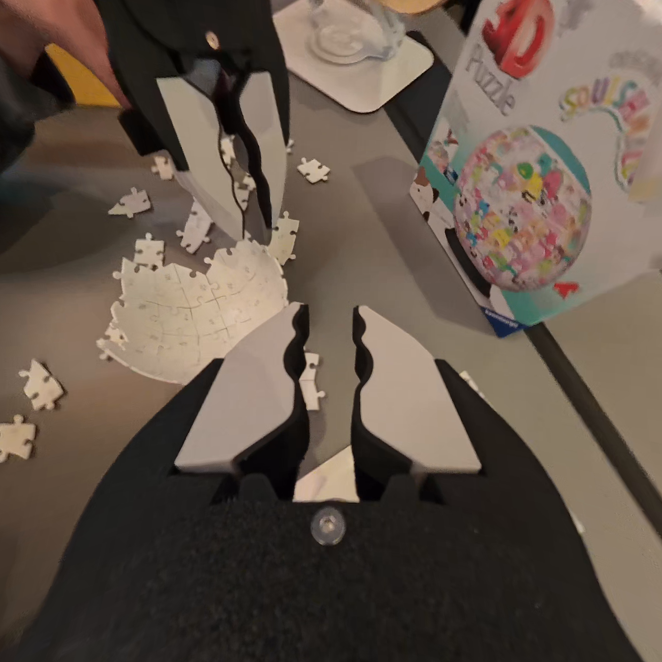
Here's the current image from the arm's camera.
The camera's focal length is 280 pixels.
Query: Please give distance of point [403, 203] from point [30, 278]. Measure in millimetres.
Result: It's about 388 millimetres.
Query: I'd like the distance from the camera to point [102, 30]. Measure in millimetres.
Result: Around 153 millimetres.
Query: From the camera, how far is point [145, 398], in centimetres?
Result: About 24.2 centimetres from the camera.
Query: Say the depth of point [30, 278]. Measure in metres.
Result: Approximately 0.271 metres.
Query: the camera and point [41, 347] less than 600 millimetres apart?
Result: yes
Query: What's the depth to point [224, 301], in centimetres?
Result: Around 26.1 centimetres.
